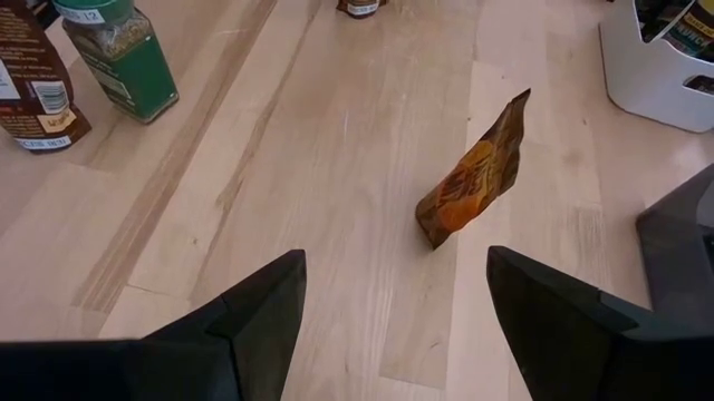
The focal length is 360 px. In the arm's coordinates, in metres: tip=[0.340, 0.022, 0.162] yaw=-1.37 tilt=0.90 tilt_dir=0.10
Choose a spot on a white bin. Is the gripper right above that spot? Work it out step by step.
White bin: at (648, 68)
Spot straight below the gripper: (341, 349)
Gap right in the image ~ 0.308 m
Gap up in the image ~ 0.273 m
Image right, in the arm's axes = (cos(yaw), sin(yaw)) = (cos(-1.37), sin(-1.37)) = (0.199, -0.980)
Image up, in the arm's axes = (-sin(yaw), cos(yaw)) = (0.980, 0.199)
Move = gap right * image right + gap up * image up = 0.308 * (0.199, -0.980) + 0.273 * (0.980, 0.199) = (0.329, -0.248) m
Target = tip + move = (0.340, 0.022) + (0.329, -0.248) = (0.669, -0.226) m
Length of the move = sqrt(0.329**2 + (-0.248)**2) = 0.412 m
Lined up (within 0.02 m)? 0.412 >= 0.02, so no
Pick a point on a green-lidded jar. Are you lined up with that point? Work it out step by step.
Green-lidded jar: at (107, 27)
Spot straight below the gripper: (341, 349)
Gap right in the image ~ -0.169 m
Gap up in the image ~ 0.177 m
Image right, in the arm's axes = (cos(yaw), sin(yaw)) = (cos(-1.37), sin(-1.37)) = (0.199, -0.980)
Image up, in the arm's axes = (-sin(yaw), cos(yaw)) = (0.980, 0.199)
Move = gap right * image right + gap up * image up = -0.169 * (0.199, -0.980) + 0.177 * (0.980, 0.199) = (0.140, 0.201) m
Target = tip + move = (0.340, 0.022) + (0.140, 0.201) = (0.480, 0.223) m
Length of the move = sqrt(0.140**2 + 0.201**2) = 0.245 m
Lined up (within 0.02 m)? 0.245 >= 0.02, so no
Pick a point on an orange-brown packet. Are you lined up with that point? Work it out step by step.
Orange-brown packet: at (482, 177)
Spot straight below the gripper: (341, 349)
Gap right in the image ~ 0.082 m
Gap up in the image ~ 0.096 m
Image right, in the arm's axes = (cos(yaw), sin(yaw)) = (cos(-1.37), sin(-1.37)) = (0.199, -0.980)
Image up, in the arm's axes = (-sin(yaw), cos(yaw)) = (0.980, 0.199)
Move = gap right * image right + gap up * image up = 0.082 * (0.199, -0.980) + 0.096 * (0.980, 0.199) = (0.110, -0.061) m
Target = tip + move = (0.340, 0.022) + (0.110, -0.061) = (0.450, -0.039) m
Length of the move = sqrt(0.110**2 + (-0.061)**2) = 0.126 m
Lined up (within 0.02 m)? 0.126 >= 0.02, so no
